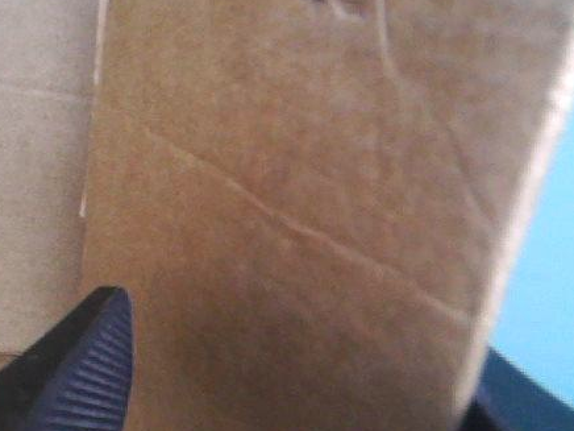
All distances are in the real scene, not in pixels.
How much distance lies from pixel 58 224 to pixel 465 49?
14.5 centimetres

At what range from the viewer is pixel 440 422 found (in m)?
0.090

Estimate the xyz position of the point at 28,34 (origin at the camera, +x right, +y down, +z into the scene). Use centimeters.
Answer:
(-7.5, -5.2, 18.2)

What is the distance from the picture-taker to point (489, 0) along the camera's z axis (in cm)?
7.9

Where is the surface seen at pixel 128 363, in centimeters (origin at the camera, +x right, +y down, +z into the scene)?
(-2.9, 2.7, 12.0)

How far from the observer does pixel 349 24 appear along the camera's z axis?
9.4 centimetres

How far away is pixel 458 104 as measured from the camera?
83 mm

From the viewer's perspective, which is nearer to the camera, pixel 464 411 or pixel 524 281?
pixel 464 411

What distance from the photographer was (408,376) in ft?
0.305

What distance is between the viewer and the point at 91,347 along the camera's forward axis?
0.096 m

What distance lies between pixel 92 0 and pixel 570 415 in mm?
161

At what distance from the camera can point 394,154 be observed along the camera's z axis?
90mm

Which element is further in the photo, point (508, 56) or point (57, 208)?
point (57, 208)

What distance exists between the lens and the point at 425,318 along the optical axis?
0.090 m

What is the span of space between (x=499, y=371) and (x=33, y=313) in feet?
0.480

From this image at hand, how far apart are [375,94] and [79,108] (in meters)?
0.122

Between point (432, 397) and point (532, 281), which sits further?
point (532, 281)

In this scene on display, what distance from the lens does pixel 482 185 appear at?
0.082 m

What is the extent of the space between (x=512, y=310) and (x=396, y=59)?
14.7 cm

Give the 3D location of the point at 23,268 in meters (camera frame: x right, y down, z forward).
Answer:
(-0.079, 0.016, 0.193)
